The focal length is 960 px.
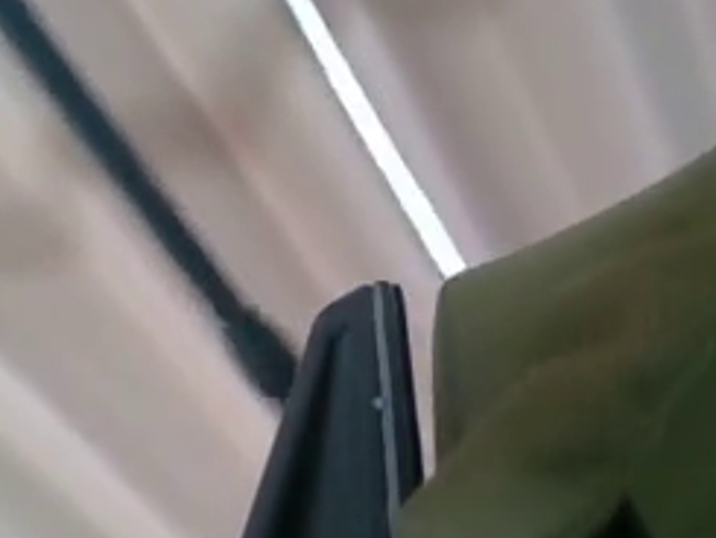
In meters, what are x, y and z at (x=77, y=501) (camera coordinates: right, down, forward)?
(-0.264, 0.218, 0.873)

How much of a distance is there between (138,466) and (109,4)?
16.47 inches

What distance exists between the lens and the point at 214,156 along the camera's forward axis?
70.8cm

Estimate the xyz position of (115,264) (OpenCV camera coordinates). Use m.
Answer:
(-0.187, -0.003, 0.733)

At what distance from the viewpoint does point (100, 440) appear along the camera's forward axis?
836mm

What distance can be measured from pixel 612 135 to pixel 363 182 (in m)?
0.19

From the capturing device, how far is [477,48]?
2.245 ft

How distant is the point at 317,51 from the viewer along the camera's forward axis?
0.67 m

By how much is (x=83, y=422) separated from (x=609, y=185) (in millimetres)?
486

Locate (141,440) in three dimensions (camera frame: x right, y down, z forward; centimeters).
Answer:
(-19.4, 15.3, 84.0)

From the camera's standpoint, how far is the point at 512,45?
688 mm

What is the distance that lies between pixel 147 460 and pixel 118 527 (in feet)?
0.32

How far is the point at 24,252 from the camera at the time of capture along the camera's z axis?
71.6 centimetres

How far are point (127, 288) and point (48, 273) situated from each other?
60 mm

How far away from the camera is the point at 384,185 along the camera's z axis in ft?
2.40

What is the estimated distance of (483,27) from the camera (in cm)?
67.7

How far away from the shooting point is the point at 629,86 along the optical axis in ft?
2.35

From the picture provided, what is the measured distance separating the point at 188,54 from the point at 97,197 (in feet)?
0.42
